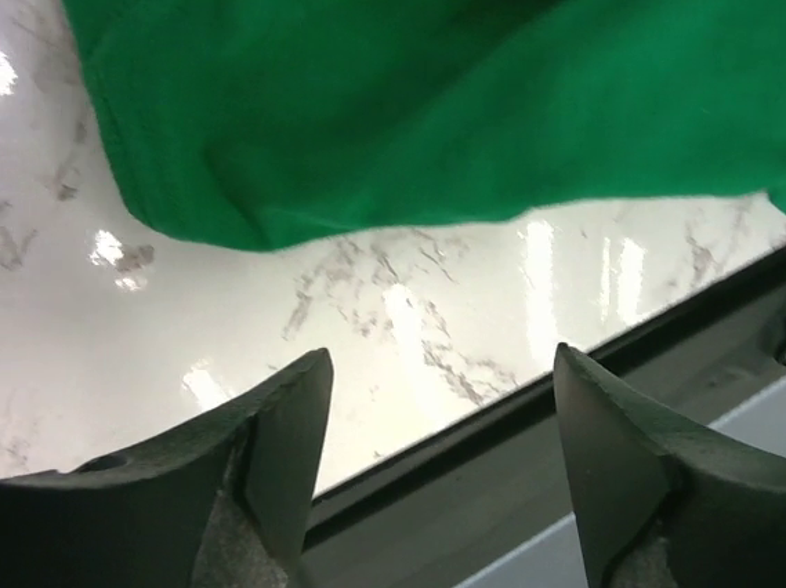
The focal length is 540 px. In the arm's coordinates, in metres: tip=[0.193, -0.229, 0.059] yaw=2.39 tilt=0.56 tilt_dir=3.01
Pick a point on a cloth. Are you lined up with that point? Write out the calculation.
Cloth: at (286, 102)
Where the gripper would land: (368, 272)
Offset right in the image ≈ -0.025 m
Offset up in the image ≈ 0.066 m
Image right, in the arm's axes = (cos(yaw), sin(yaw)) = (cos(2.39), sin(2.39)) = (-0.731, 0.683)
Image up, in the arm's axes = (-sin(yaw), cos(yaw)) = (-0.683, -0.731)
Move = offset right * image right + offset up * image up = -0.025 * (-0.731, 0.683) + 0.066 * (-0.683, -0.731) = (-0.027, -0.065) m
Target = tip + move = (0.193, -0.229) + (-0.027, -0.065) = (0.166, -0.294) m
Length of the move = sqrt((-0.027)^2 + (-0.065)^2) = 0.070 m
Lined up (within 0.02 m)? 0.070 >= 0.02, so no
